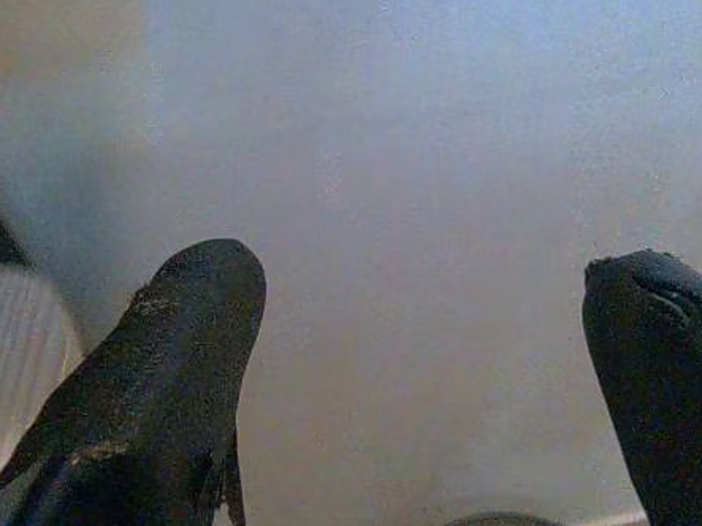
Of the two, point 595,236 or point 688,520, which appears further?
point 595,236

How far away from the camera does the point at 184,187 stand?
0.31 metres

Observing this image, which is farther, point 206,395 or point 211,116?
point 211,116

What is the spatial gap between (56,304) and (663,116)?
309mm

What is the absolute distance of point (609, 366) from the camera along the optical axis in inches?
3.61

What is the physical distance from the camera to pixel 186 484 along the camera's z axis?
7.2 cm

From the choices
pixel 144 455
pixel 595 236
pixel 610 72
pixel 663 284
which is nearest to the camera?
pixel 144 455

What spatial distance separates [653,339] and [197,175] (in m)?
0.26

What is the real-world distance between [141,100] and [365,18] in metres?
0.10

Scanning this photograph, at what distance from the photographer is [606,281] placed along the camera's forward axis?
3.75 inches

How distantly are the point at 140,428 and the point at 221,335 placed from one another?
0.067 feet

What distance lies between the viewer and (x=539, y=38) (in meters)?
0.29

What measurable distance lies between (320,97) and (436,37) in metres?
0.06

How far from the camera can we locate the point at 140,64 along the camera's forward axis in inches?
10.35

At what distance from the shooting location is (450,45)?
11.29 inches

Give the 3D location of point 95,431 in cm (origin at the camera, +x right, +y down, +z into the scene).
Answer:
(-2.4, 1.6, 6.2)

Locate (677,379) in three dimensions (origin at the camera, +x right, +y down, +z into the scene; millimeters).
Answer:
(37, 13, 73)

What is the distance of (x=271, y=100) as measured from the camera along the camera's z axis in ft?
0.94

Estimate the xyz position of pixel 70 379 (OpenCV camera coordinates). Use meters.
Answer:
(-0.029, 0.012, 0.071)

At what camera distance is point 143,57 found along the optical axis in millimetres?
261

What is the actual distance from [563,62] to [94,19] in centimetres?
20.9

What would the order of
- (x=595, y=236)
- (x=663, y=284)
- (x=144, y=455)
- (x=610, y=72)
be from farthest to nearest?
(x=595, y=236) → (x=610, y=72) → (x=663, y=284) → (x=144, y=455)

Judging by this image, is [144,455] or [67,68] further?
[67,68]
